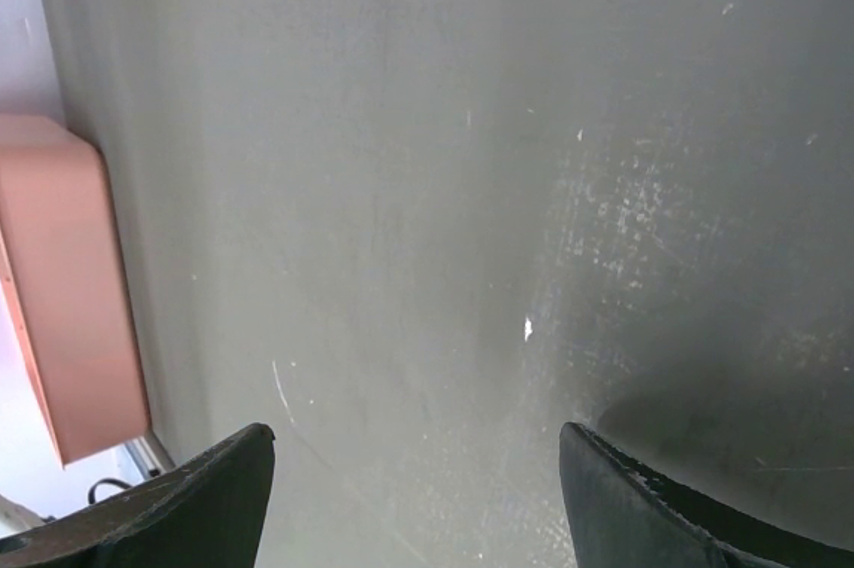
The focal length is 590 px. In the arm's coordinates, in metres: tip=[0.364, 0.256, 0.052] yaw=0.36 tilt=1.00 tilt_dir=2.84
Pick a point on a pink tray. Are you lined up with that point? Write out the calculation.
Pink tray: at (37, 179)
Where the gripper would land if lowered straight down: (514, 399)
Gap right in the image: about -0.438 m
Gap up in the image: about 0.048 m
Image right, in the arm's axes = (cos(yaw), sin(yaw)) = (cos(0.36), sin(0.36)) = (0.936, 0.352)
Image up, in the arm's axes = (-sin(yaw), cos(yaw)) = (-0.352, 0.936)
Move = gap right * image right + gap up * image up = -0.438 * (0.936, 0.352) + 0.048 * (-0.352, 0.936) = (-0.427, -0.109) m
Goal = tip + move = (0.364, 0.256) + (-0.427, -0.109) = (-0.063, 0.147) m
Length of the move = sqrt((-0.427)^2 + (-0.109)^2) = 0.441 m
Lined up (within 0.02 m)? 0.441 >= 0.02, so no
